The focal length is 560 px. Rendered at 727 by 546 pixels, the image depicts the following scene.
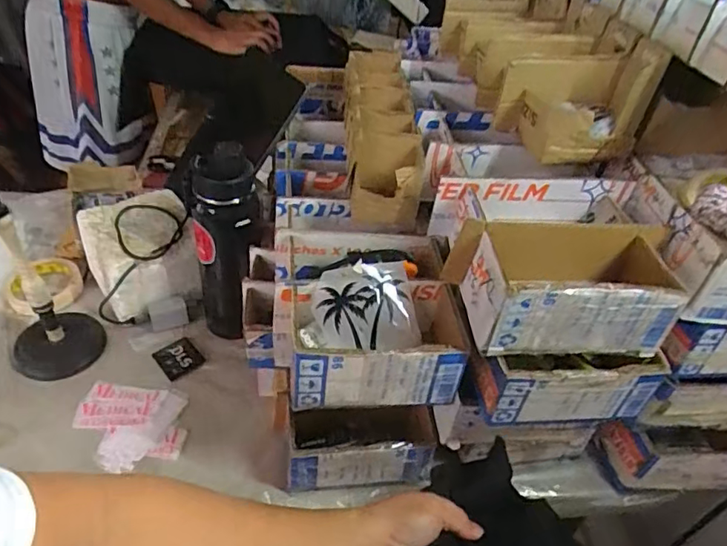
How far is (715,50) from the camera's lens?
485 mm

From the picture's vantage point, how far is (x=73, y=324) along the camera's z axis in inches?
30.02

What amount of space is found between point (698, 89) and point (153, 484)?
57.1cm

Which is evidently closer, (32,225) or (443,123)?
(443,123)

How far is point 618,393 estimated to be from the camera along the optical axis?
0.495 meters

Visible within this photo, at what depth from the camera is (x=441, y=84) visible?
70.6cm

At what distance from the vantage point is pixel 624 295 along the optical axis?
0.430m

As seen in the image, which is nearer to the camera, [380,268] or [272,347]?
[380,268]

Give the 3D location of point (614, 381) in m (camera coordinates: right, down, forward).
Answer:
(0.217, 0.094, 0.482)

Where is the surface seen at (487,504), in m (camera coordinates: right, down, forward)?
(0.110, 0.206, 0.496)

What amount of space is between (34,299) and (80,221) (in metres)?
0.162

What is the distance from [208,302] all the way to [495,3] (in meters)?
0.558

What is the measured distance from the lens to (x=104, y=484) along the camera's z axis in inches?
13.09

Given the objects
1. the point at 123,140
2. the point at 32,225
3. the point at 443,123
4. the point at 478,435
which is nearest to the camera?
the point at 478,435

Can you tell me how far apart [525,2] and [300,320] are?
511 mm

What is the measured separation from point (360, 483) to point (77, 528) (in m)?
0.357

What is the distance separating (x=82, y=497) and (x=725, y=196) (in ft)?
1.694

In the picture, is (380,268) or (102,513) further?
(380,268)

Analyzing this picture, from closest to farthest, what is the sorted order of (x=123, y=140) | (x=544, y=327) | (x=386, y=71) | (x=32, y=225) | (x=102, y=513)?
(x=102, y=513), (x=544, y=327), (x=386, y=71), (x=32, y=225), (x=123, y=140)

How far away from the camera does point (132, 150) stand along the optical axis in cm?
148.5

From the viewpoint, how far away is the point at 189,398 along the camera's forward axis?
0.713 m

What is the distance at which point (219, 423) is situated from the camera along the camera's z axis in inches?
27.30

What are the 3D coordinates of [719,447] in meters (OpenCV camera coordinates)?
(0.401, 0.197, 0.629)
